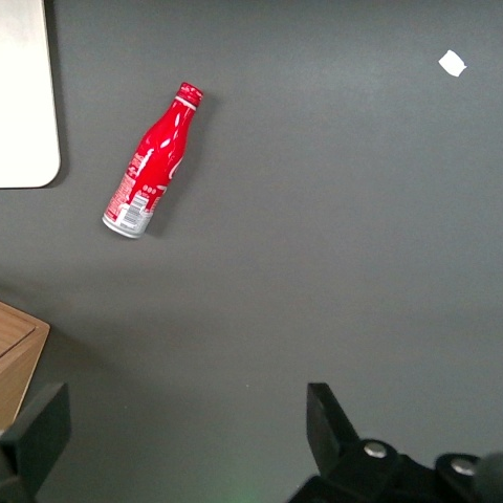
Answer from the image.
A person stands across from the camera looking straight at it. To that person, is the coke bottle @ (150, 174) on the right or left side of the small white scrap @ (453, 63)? right
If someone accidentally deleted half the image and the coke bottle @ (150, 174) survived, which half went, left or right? right
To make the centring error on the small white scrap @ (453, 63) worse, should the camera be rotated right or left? left
